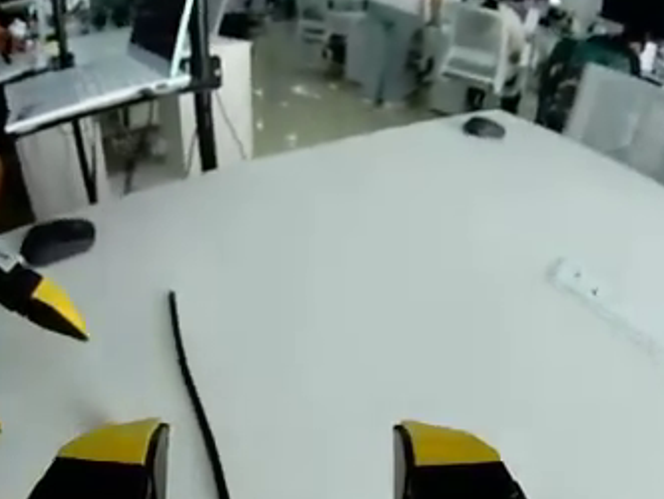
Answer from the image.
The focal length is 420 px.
* **camera distance difference the spot at (284, 8) vs the spot at (353, 106):** 1.18 m.
* **distance camera to the spot at (12, 168):** 1.41 m.
* **estimated depth of the spot at (82, 154):** 1.33 m.
* **camera proximity the spot at (318, 64) vs the spot at (533, 310):** The spot at (533, 310).
* **the spot at (152, 168) distance from lens:** 2.17 m.
* **the spot at (533, 310) to the spot at (152, 168) dist:** 2.20 m.
